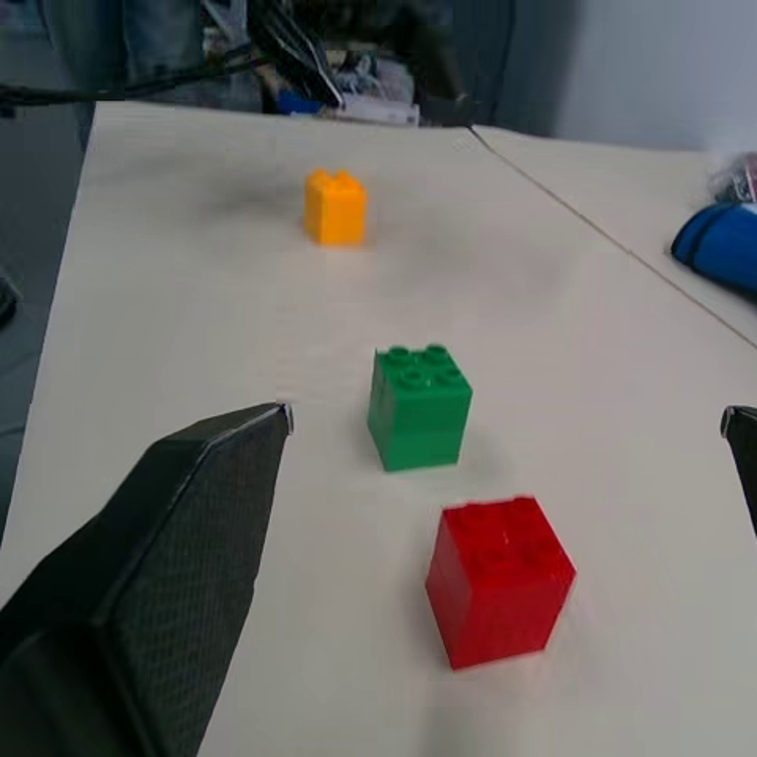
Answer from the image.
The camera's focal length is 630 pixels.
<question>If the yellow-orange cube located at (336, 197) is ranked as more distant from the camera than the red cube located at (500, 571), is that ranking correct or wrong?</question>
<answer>correct</answer>
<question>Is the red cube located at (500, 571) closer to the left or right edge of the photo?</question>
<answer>right</answer>
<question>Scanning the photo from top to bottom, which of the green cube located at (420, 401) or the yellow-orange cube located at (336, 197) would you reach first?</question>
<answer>the yellow-orange cube</answer>
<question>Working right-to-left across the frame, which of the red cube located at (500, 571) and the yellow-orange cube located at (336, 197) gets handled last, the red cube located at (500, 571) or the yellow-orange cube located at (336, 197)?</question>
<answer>the yellow-orange cube</answer>
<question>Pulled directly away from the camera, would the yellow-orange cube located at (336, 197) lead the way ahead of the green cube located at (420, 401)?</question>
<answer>yes</answer>
